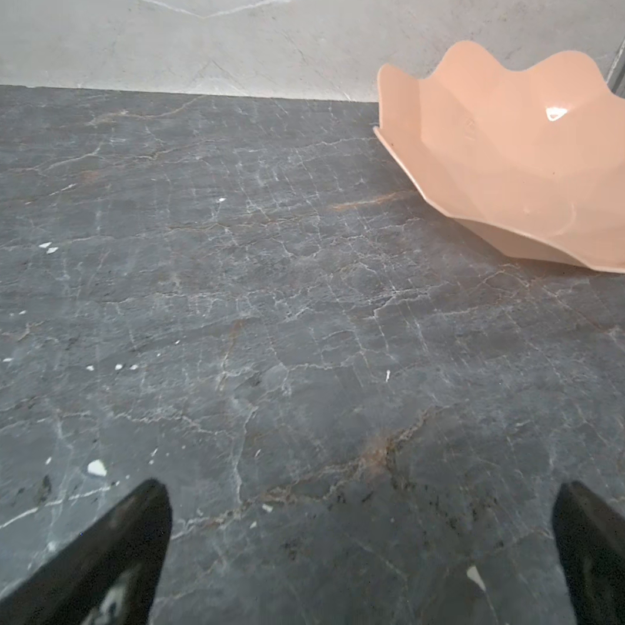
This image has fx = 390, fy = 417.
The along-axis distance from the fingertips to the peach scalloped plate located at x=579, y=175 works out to 26.3 centimeters.
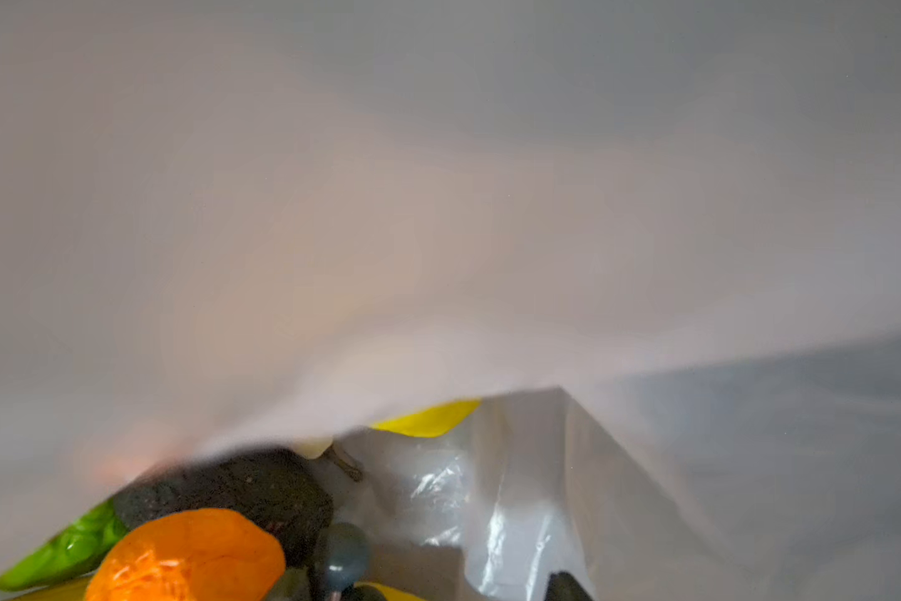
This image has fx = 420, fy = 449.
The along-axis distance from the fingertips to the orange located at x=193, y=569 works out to 1.5 centimeters.
